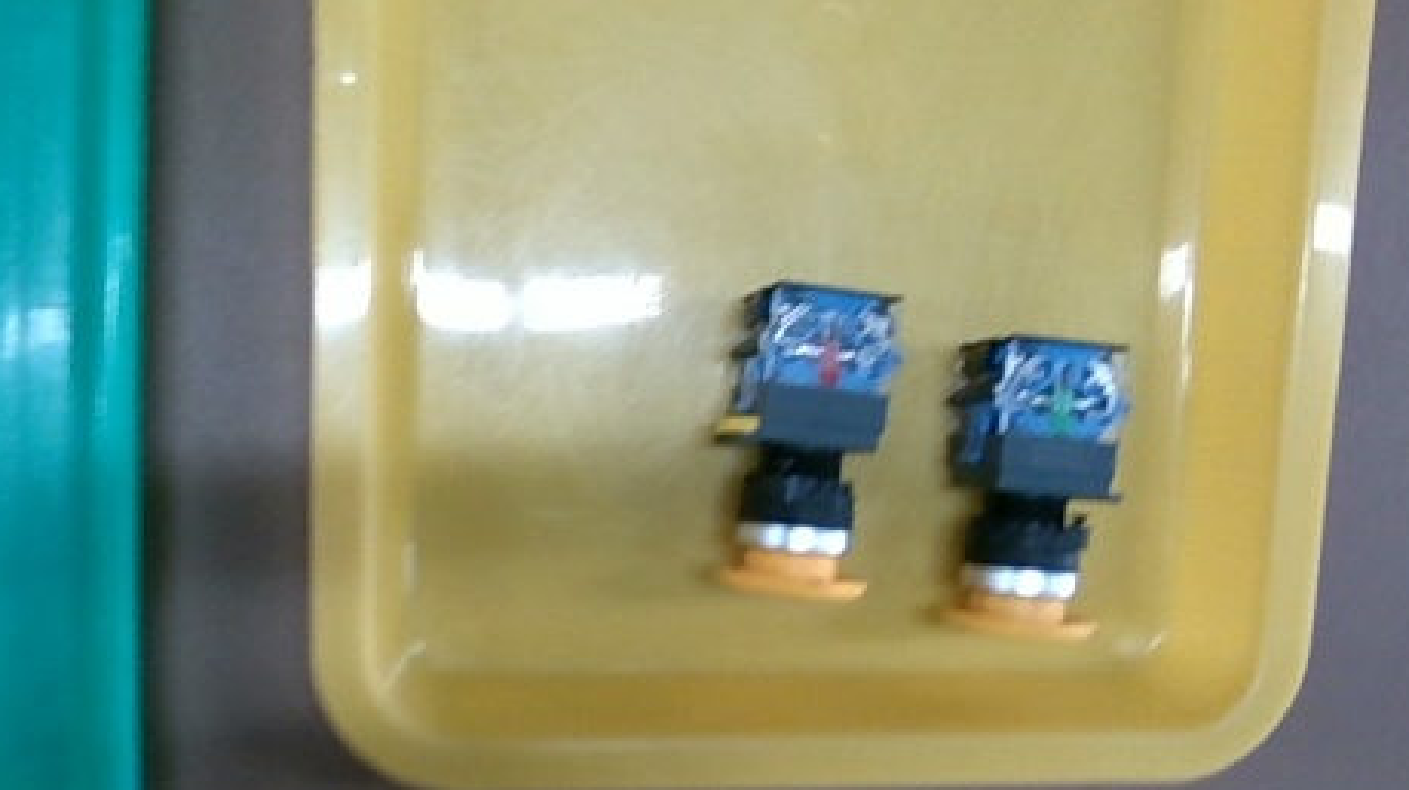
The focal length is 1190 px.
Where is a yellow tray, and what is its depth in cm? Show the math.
Location: (1003, 53)
Endpoints: (317, 283), (1343, 283)
Apparent size = 1343 − 317 = 1026 px
Real size ≈ 26.5 cm
Distance = focal length × real size / apparent size = 1190 × 26.5 / 1026 = 30.7 cm
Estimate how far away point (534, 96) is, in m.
0.31
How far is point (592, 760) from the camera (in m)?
0.30
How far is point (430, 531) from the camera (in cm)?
31.5
